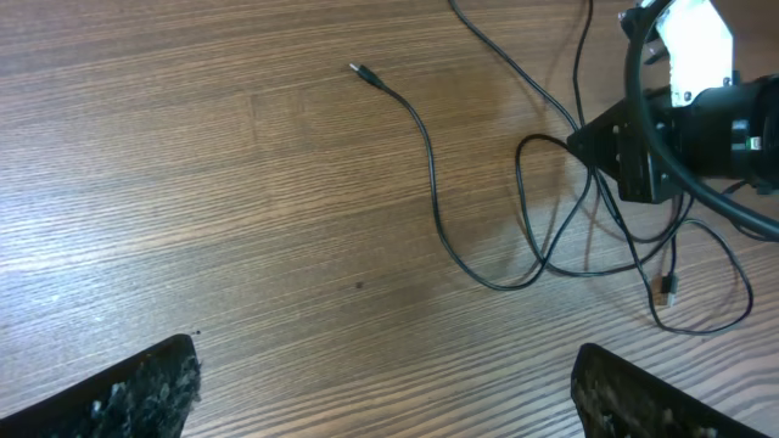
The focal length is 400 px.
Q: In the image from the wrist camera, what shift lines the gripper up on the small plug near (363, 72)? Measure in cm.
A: 2.1 cm to the left and 4.0 cm up, roughly.
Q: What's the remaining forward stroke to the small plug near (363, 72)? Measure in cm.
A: About 26.4 cm, forward only.
